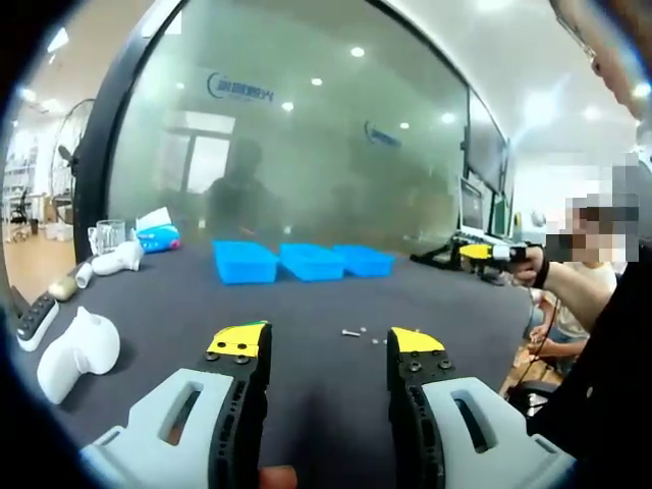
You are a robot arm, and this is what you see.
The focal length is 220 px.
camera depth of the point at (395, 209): 0.961 m
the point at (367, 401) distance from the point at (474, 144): 0.933 m
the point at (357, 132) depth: 0.818 m
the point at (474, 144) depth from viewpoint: 0.685 m
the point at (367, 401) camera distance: 0.166 m
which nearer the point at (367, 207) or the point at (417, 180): the point at (367, 207)
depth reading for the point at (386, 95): 0.877 m
